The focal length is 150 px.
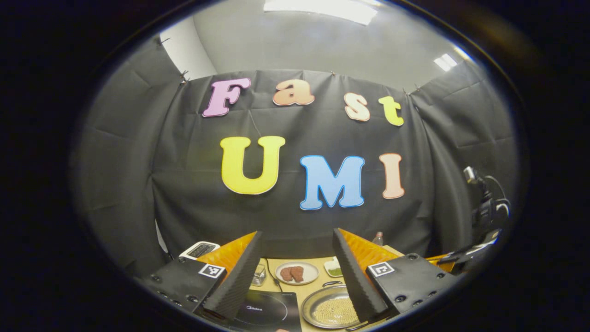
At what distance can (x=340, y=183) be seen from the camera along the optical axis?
29.63 inches

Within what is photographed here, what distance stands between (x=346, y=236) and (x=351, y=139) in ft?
2.559

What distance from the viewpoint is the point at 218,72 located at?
1.856 m

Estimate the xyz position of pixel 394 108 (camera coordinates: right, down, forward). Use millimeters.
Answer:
(801, -543, 886)

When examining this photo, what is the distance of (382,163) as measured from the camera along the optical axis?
2.583 feet

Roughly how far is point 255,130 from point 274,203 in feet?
1.518

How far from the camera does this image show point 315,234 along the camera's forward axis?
71.4 cm

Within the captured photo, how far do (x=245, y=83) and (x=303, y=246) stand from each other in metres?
1.240

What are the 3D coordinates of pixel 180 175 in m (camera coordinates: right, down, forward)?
(-0.669, 0.057, 0.658)

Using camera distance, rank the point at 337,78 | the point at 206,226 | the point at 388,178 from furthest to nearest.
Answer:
the point at 337,78, the point at 388,178, the point at 206,226

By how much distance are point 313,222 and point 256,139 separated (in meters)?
0.594

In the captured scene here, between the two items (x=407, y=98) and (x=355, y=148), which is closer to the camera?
(x=355, y=148)

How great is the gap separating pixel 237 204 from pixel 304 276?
0.543 meters

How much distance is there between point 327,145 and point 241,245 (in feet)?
2.458

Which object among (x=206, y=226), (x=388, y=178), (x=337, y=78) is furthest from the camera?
(x=337, y=78)

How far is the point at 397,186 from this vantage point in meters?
0.756

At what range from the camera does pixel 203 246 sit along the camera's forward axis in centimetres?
50.3

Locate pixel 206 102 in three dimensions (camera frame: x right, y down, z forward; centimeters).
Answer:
(-59.2, -49.5, 75.3)

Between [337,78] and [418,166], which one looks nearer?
[418,166]

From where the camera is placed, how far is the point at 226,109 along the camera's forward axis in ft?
2.547

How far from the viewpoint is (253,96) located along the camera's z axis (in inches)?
32.00

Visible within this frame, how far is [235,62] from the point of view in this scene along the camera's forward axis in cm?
169.7

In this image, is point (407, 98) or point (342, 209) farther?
point (407, 98)
